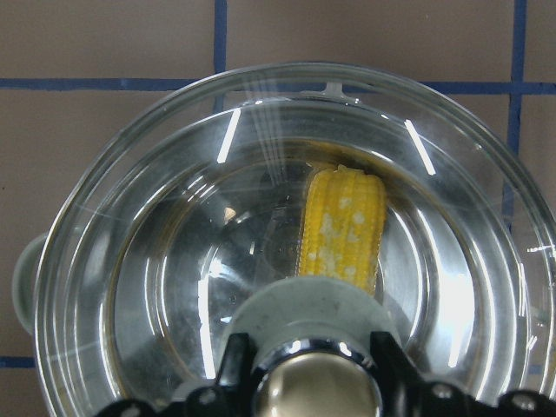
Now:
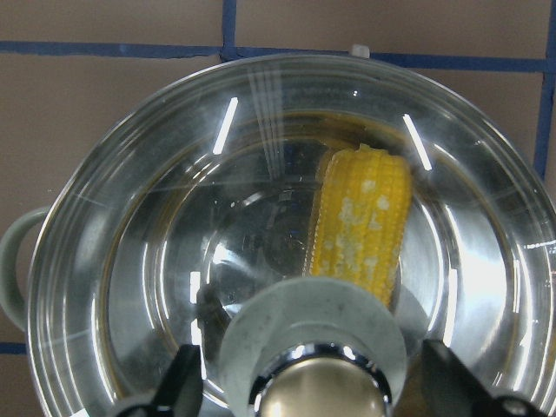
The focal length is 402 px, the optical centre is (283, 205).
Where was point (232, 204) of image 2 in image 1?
[225, 222]
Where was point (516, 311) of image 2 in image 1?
[481, 314]
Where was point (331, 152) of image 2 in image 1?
[315, 172]
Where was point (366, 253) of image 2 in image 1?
[345, 263]
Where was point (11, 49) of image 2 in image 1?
[22, 86]
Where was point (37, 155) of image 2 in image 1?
[46, 181]
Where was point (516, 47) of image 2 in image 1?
[483, 71]
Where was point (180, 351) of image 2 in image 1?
on the gripper
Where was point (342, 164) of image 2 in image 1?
[322, 184]
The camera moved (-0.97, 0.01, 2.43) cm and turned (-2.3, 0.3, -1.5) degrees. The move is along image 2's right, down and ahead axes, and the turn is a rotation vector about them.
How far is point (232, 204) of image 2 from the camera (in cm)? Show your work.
Match in image 1: (225, 222)
Lens distortion: small
With the camera's turn undone = (225, 222) rotated by (2.3, -0.3, 1.5) degrees = (223, 204)
Parallax in x = 223 - 232 = -9 px, too small to triangulate
Estimated depth ≈ 26.4 cm
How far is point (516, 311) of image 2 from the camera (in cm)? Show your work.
Match in image 1: (481, 314)
Lens distortion: small
With the camera's turn undone = (481, 314) rotated by (2.3, -0.3, 1.5) degrees = (474, 302)
Parallax in x = 474 - 516 = -42 px
Pixels from centre = 474 - 283 = 191 px
Depth = (focal length × move right - pixels from centre × move ahead) / parallax = (402 × (-0.97) - 191 × 2.43) / (-42) = (-389.94 - 464.13) / (-42) = -854.07 / (-42) = 20.3 cm
